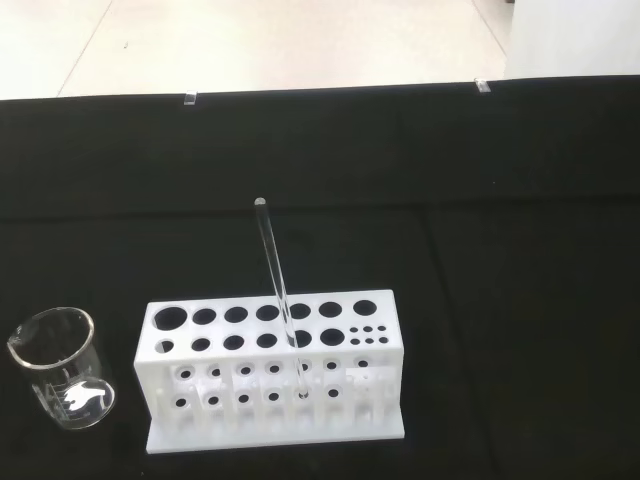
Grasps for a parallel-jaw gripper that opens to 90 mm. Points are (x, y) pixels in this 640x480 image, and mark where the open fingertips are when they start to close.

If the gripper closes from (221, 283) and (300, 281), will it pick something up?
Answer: No

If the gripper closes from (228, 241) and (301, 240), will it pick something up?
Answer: Yes

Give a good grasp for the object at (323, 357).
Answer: [[226, 229], [303, 225]]

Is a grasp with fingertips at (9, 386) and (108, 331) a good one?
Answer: Yes

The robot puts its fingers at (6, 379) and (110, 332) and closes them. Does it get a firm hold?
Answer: Yes

